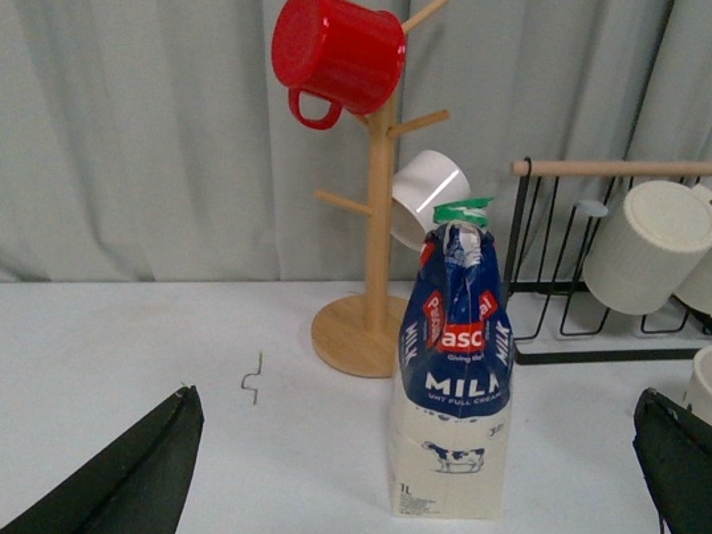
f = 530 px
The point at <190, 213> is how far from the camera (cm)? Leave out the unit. 55
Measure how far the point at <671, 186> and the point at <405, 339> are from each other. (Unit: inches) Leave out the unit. 11
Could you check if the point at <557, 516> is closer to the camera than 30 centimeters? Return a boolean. False
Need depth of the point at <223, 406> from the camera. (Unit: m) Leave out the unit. 0.45
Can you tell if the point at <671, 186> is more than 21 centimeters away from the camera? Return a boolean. True
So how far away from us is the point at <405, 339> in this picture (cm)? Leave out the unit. 33
